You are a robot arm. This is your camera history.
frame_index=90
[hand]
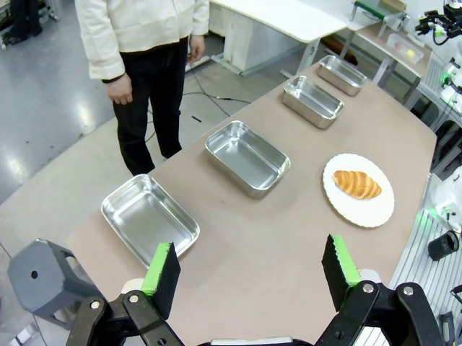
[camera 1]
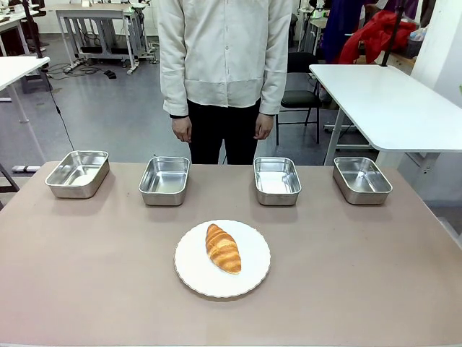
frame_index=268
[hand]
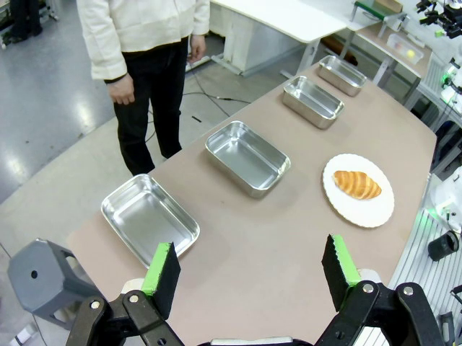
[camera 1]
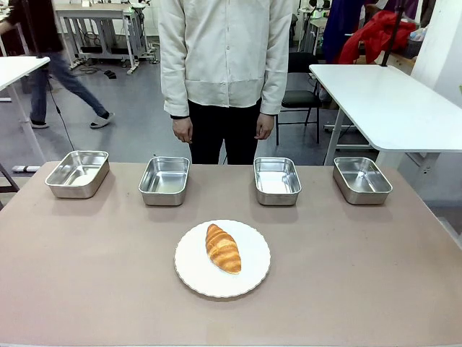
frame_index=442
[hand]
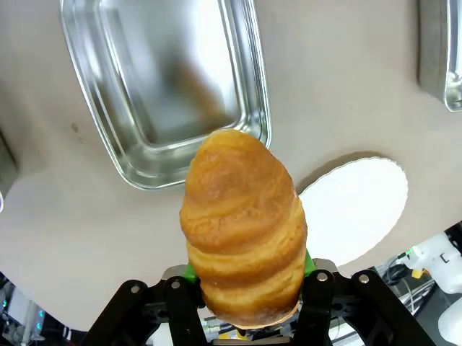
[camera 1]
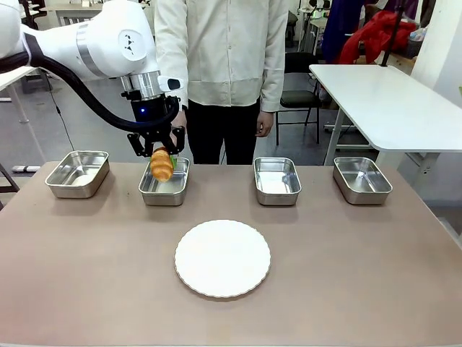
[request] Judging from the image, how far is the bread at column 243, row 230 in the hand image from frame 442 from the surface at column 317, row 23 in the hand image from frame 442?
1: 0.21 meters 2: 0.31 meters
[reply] 1
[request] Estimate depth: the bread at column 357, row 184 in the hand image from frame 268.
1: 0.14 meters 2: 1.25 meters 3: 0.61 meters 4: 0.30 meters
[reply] 3
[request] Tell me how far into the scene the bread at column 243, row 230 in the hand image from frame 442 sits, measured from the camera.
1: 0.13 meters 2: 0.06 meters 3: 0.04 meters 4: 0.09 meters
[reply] 4
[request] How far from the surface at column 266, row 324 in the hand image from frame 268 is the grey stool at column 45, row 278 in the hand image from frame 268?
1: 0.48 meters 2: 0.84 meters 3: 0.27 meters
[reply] 2
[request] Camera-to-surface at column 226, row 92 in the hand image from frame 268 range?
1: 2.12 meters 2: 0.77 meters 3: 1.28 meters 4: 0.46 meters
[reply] 1
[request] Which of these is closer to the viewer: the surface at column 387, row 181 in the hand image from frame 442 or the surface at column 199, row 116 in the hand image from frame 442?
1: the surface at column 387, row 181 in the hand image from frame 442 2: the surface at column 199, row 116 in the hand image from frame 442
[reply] 2
